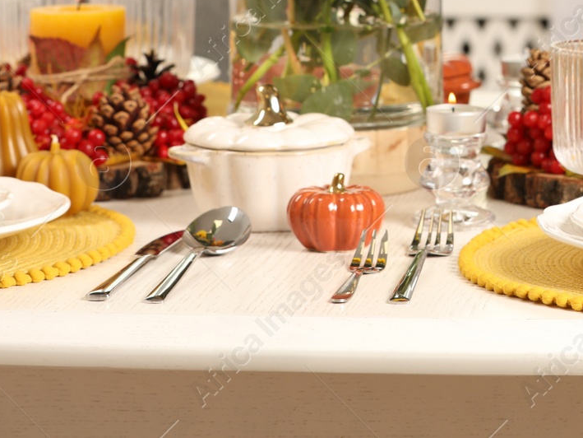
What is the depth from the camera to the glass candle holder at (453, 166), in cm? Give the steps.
Opposite edges: (451, 104), (460, 230)
True size parallel to the image plane ≈ 8.1 cm
Apparent size = √((460 − 451)² + (230 − 104)²) = 126 px
Focal length ≈ 3090 px
Depth = focal length × true size ÷ apparent size = 3090 × 8.1 ÷ 126 = 198.6 cm
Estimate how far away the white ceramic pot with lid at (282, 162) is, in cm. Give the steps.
Opposite edges: (168, 155), (351, 169)
True size parallel to the image plane ≈ 11.8 cm
Apparent size = √((351 − 168)² + (169 − 155)²) = 184 px
Depth = focal length × true size ÷ apparent size = 3090 × 11.8 ÷ 184 = 198.2 cm
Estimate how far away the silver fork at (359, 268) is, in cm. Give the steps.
Opposite edges: (384, 231), (347, 301)
True size parallel to the image plane ≈ 4.9 cm
Apparent size = √((384 − 347)² + (301 − 231)²) = 79 px
Depth = focal length × true size ÷ apparent size = 3090 × 4.9 ÷ 79 = 191.7 cm
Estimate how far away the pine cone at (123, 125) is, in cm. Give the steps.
Opposite edges: (112, 86), (148, 154)
True size parallel to the image plane ≈ 5.3 cm
Apparent size = √((148 − 112)² + (154 − 86)²) = 77 px
Depth = focal length × true size ÷ apparent size = 3090 × 5.3 ÷ 77 = 212.7 cm
